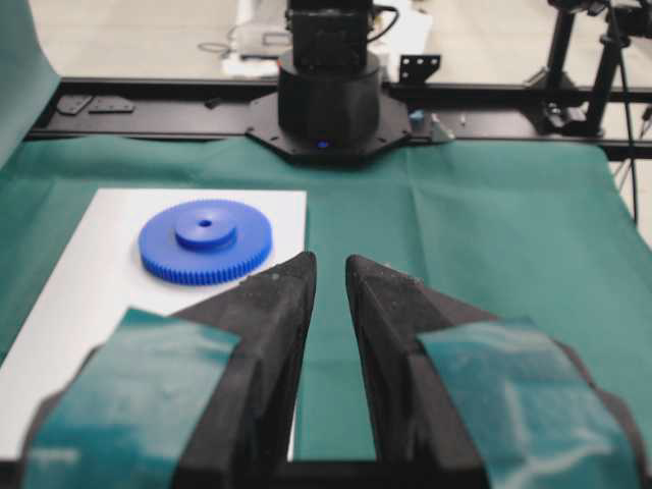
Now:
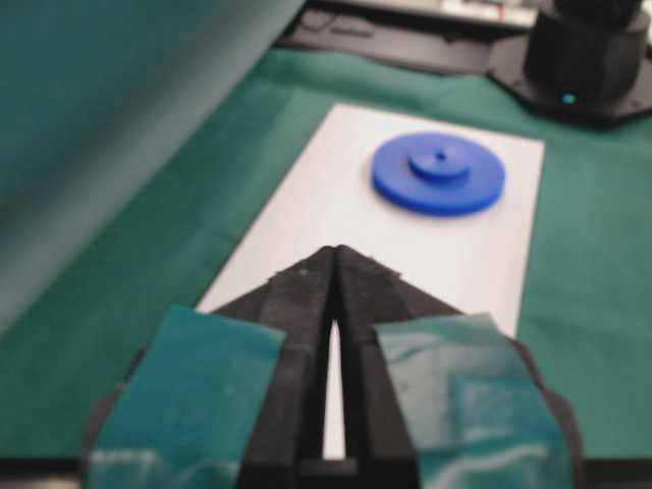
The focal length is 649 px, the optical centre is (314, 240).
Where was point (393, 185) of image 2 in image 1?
[162, 262]
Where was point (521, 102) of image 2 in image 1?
[280, 155]
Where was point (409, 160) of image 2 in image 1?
[175, 233]
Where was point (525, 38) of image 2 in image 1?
[276, 94]
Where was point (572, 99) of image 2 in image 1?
[325, 145]
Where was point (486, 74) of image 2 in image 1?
[246, 134]
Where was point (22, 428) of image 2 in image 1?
out of view
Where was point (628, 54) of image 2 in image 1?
[366, 95]
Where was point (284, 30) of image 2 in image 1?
[37, 119]
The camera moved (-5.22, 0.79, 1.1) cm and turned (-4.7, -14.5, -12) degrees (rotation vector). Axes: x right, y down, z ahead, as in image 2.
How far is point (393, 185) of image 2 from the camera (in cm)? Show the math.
Match in image 1: (162, 262)
Lens distortion: small
Corrected for the turn = (162, 262) rotated by (4.7, 14.5, 12) degrees = (332, 195)
Parallax in x = 332 - 393 = -61 px
Pixels from centre = 332 - 314 = 18 px
Depth = (focal length · move right - pixels from centre · move ahead) / parallax = (649 · (-5.22) - 18 · 1.1) / (-61) = (-3387.78 - 19.8) / (-61) = -3407.58 / (-61) = 55.9 cm
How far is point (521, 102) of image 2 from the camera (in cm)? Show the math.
Match in image 1: (280, 155)
Lens distortion: small
Corrected for the turn = (280, 155) rotated by (4.7, 14.5, 12) degrees = (471, 110)
Parallax in x = 471 - 521 = -50 px
Pixels from centre = 471 - 314 = 157 px
Depth = (focal length · move right - pixels from centre · move ahead) / parallax = (649 · (-5.22) - 157 · 1.1) / (-50) = (-3387.78 - 172.7) / (-50) = -3560.48 / (-50) = 71.2 cm
